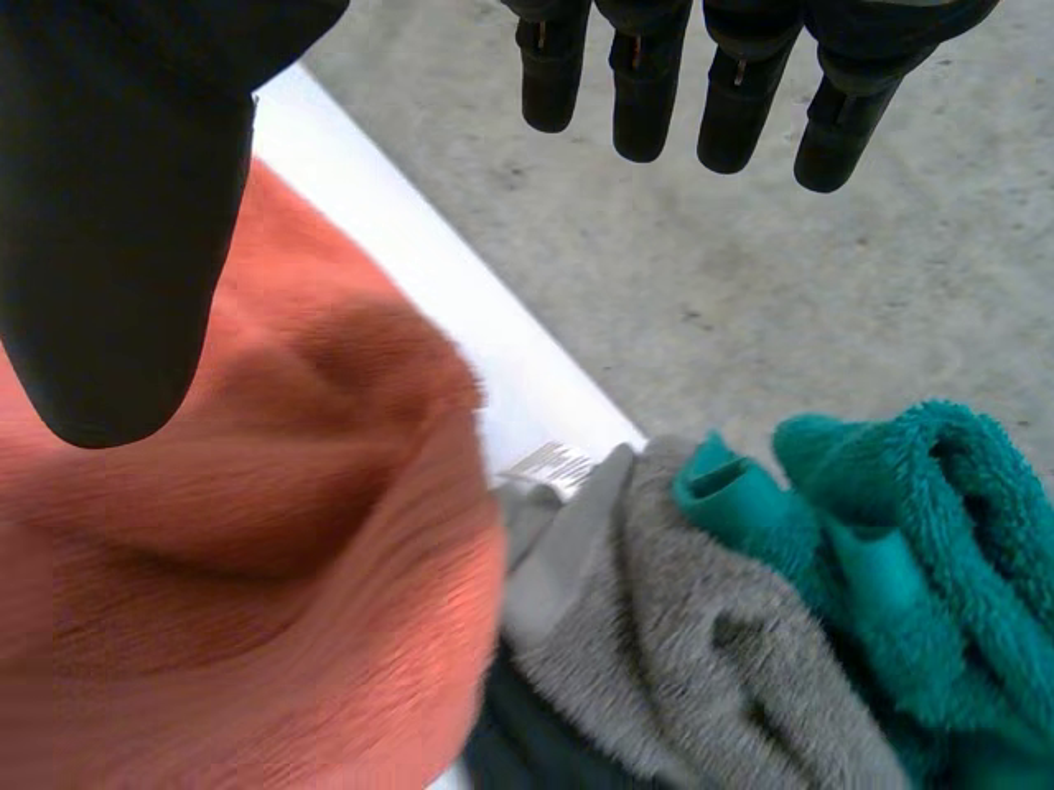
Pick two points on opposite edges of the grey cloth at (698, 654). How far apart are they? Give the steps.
Actual span: about 7.2 cm
Edge pixels: (585, 734), (791, 589)
Span in the image = sqrt((791 - 585)^2 + (734 - 589)^2) = 252 px
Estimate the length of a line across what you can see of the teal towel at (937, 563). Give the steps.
Actual span: about 6.6 cm
Edge pixels: (838, 649), (1036, 478)
Span in the image = sqrt((1036 - 838)^2 + (649 - 478)^2) = 262 px
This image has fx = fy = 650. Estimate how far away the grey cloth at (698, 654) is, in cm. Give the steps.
Depth = focal length * actual span / span in the image = 650 * 7.2 / 252 = 18.6 cm
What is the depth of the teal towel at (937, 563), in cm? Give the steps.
Depth = focal length * actual span / span in the image = 650 * 6.6 / 262 = 16.4 cm
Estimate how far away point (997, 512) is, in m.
0.156
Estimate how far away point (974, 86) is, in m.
0.475
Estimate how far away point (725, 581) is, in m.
0.176
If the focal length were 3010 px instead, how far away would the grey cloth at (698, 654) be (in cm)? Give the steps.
Depth = focal length * actual span / span in the image = 3010 * 7.2 / 252 = 86.0 cm
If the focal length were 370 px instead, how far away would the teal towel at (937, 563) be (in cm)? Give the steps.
Depth = focal length * actual span / span in the image = 370 * 6.6 / 262 = 9.3 cm
